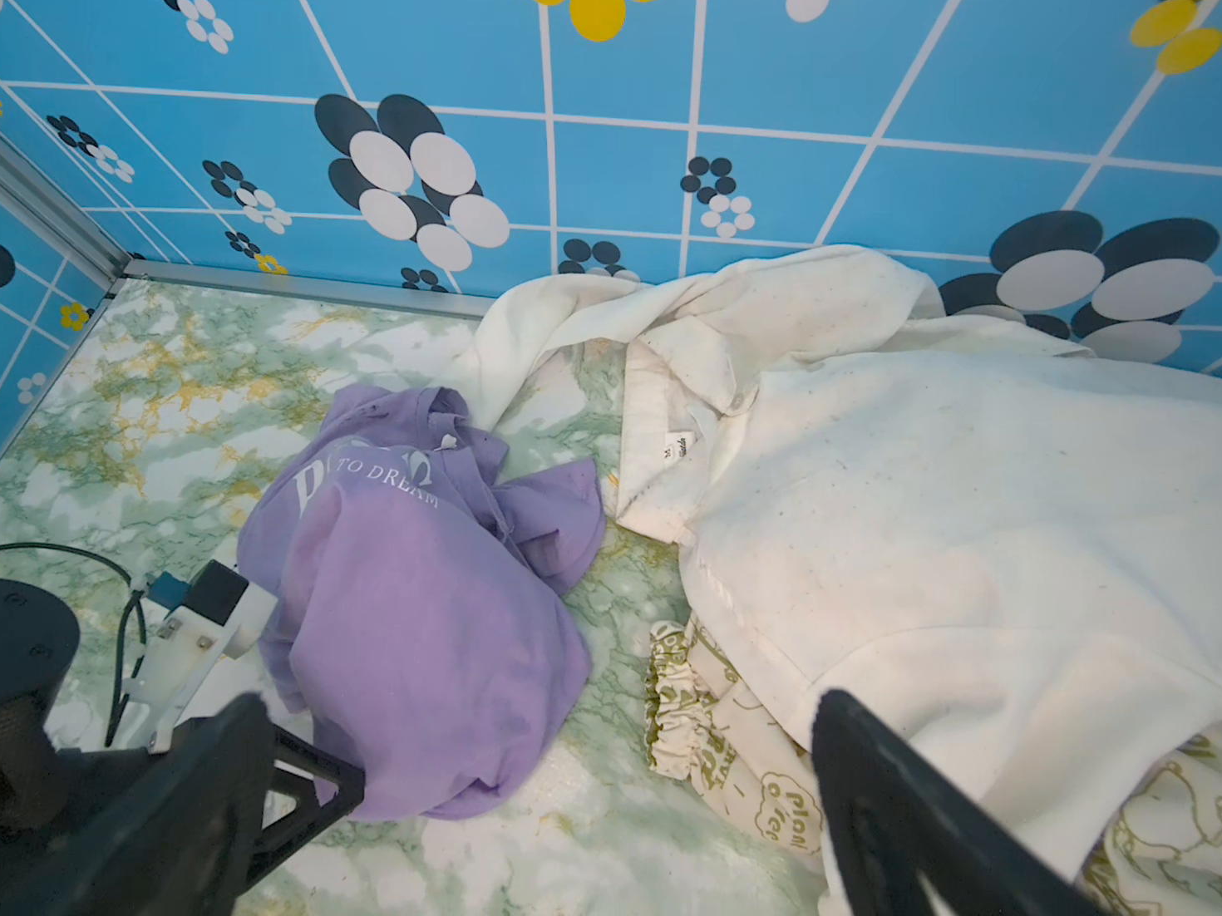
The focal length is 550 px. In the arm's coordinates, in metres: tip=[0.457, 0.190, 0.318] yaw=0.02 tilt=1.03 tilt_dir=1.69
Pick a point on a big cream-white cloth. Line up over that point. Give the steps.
Big cream-white cloth: pixel (948, 521)
Going straight down, the gripper lands at: (606, 755)
Offset right in the image ≈ 0.178 m
Offset up in the image ≈ 0.087 m
Image right, in the arm's axes = (cos(yaw), sin(yaw)) = (cos(0.02), sin(0.02)) = (1.000, 0.020)
Image up, in the arm's axes = (-sin(yaw), cos(yaw)) = (-0.020, 1.000)
Move = offset right × image right + offset up × image up = 0.178 × (1.000, 0.020) + 0.087 × (-0.020, 1.000) = (0.176, 0.091) m
New position = tip + move = (0.457, 0.190) + (0.176, 0.091) = (0.633, 0.281) m
Length of the move = √(0.176² + 0.091²) = 0.198 m
Lined up before the move (within 0.02 m)? 0.198 ≥ 0.02, so no
